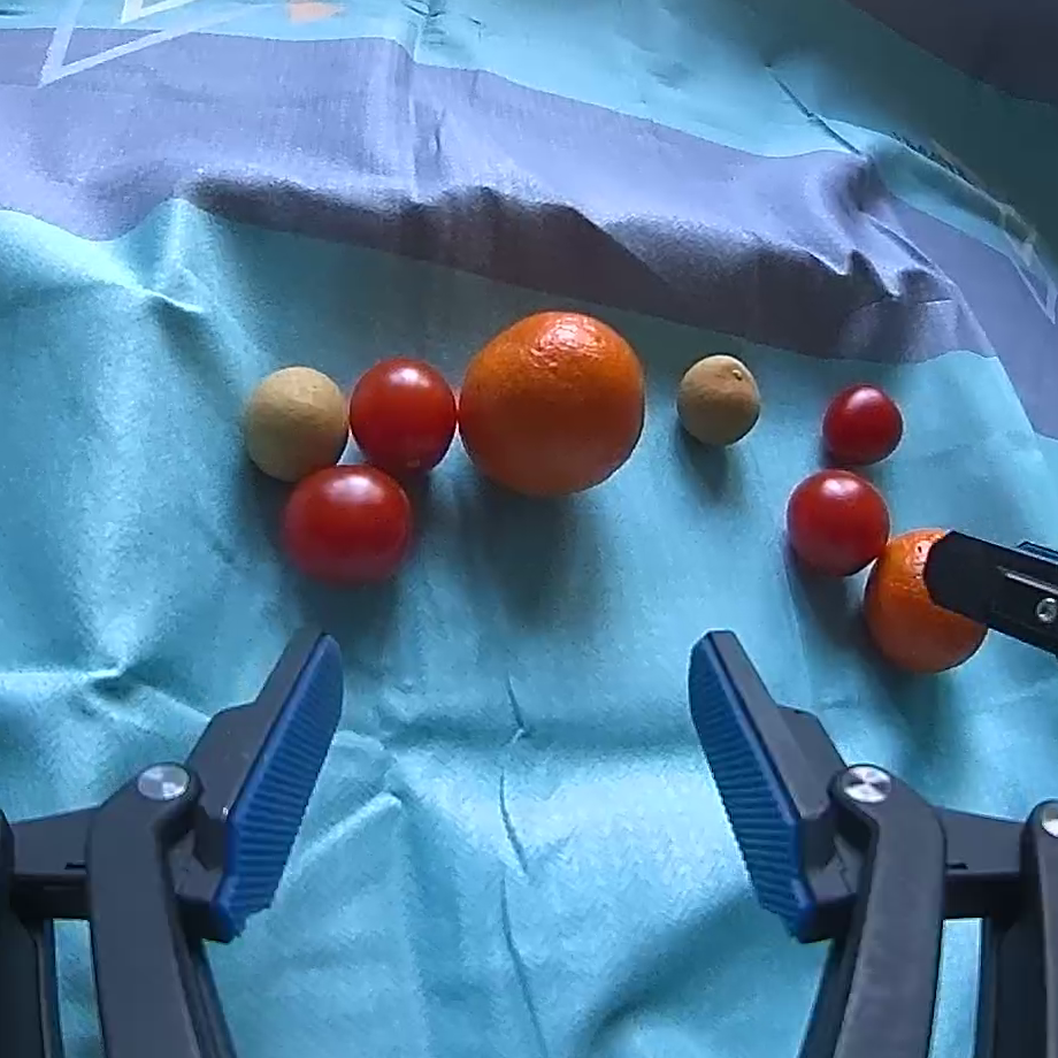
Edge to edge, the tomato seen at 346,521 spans 2.8 centimetres.
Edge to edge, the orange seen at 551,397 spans 4.3 centimetres.
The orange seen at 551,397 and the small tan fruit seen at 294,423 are 5.7 centimetres apart.
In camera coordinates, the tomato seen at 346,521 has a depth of 14.4 centimetres.
